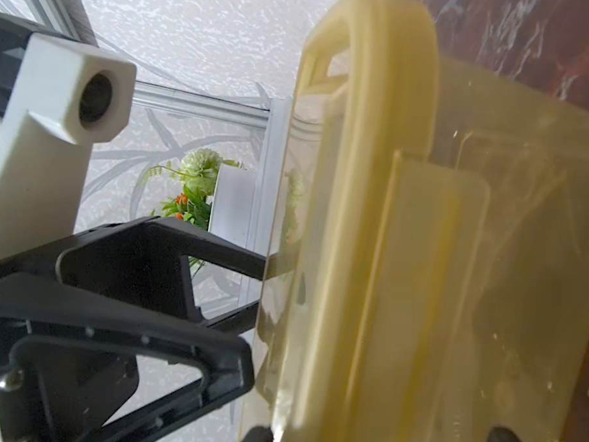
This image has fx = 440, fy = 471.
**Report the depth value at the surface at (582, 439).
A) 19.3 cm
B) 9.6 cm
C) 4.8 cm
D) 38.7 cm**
B) 9.6 cm

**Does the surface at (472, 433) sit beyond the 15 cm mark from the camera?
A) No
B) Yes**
A) No

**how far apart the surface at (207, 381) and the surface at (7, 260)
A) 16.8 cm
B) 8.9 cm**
B) 8.9 cm

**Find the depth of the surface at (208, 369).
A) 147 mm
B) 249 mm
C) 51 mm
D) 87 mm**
A) 147 mm

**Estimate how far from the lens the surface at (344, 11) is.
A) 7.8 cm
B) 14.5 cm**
A) 7.8 cm

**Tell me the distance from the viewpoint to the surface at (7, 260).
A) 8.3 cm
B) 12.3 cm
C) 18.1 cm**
C) 18.1 cm

